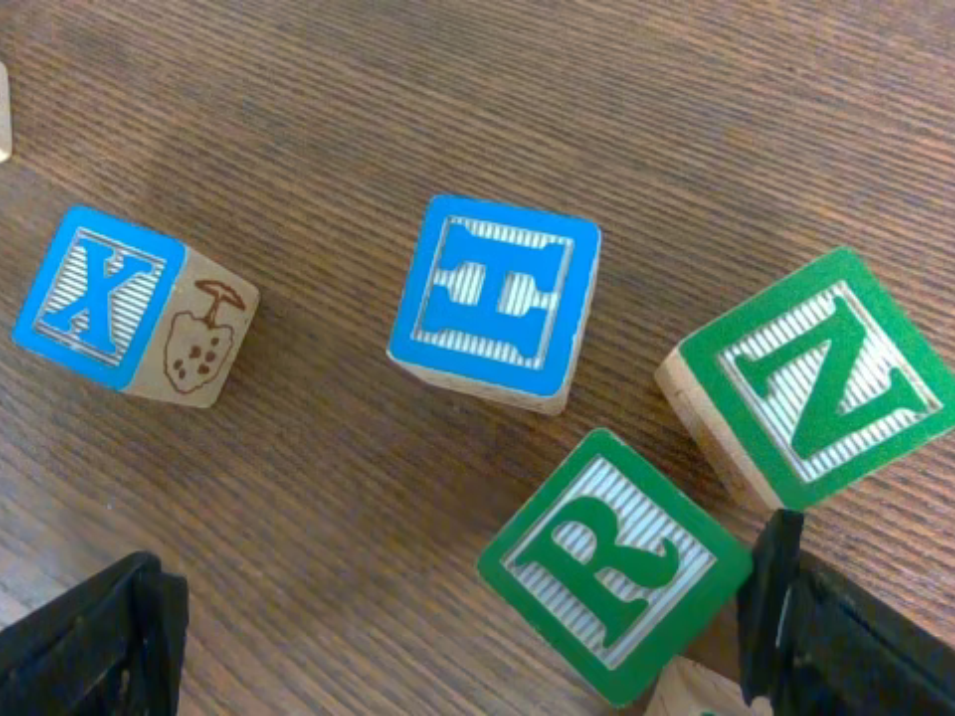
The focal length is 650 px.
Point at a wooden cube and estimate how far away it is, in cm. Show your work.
Pixel: (140, 311)
Opposite edges: (105, 385), (170, 240)
Apparent size = √((170 - 105)² + (385 - 240)²) = 159 px
Real size ≈ 2.9 cm
Distance from the camera = focal length × real size / apparent size = 650 × 2.9 / 159 = 11.9 cm
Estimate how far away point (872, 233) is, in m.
0.124
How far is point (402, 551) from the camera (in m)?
0.133
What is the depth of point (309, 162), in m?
0.153
